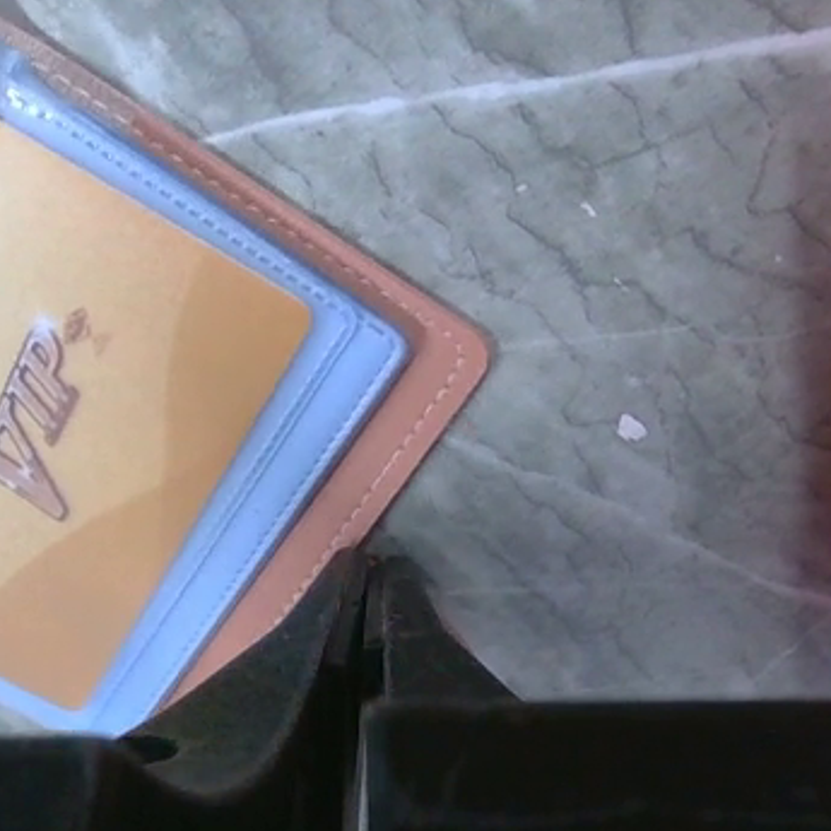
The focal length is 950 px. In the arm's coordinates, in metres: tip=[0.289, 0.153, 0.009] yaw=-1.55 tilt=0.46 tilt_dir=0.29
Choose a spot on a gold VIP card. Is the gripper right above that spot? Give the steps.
Gold VIP card: at (61, 374)
Where the gripper would land: (391, 551)
Offset right in the picture ≈ -0.044 m
Offset up in the picture ≈ 0.032 m
Picture right, in the arm's axes = (cos(yaw), sin(yaw)) = (cos(-1.55), sin(-1.55)) = (0.021, -1.000)
Picture up, in the arm's axes = (-sin(yaw), cos(yaw)) = (1.000, 0.021)
Move = offset right · picture right + offset up · picture up = -0.044 · (0.021, -1.000) + 0.032 · (1.000, 0.021) = (0.031, 0.045) m
Goal = tip + move = (0.289, 0.153) + (0.031, 0.045) = (0.320, 0.198) m
Length of the move = √(0.031² + 0.045²) = 0.055 m
Lined up (within 0.02 m)? 0.055 ≥ 0.02, so no
